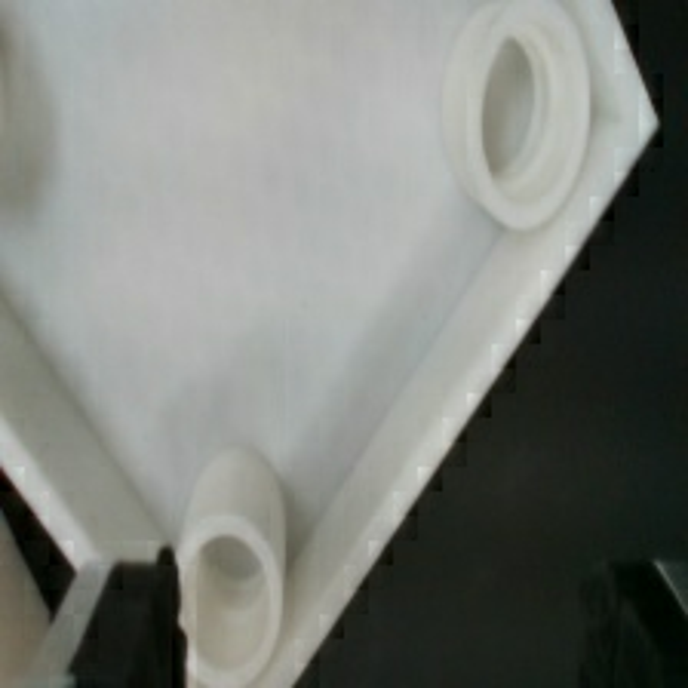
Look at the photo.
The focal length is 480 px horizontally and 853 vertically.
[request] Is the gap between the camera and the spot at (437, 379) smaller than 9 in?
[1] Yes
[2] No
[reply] [1]
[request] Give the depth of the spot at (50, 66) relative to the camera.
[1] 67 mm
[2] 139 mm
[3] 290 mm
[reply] [2]
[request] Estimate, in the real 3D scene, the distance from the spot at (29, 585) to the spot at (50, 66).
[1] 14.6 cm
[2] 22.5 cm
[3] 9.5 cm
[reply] [3]
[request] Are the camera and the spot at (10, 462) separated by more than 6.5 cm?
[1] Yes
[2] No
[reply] [1]
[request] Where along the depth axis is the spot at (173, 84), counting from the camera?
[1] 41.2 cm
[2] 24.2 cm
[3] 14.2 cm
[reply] [3]
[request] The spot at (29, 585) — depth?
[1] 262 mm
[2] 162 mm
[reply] [2]
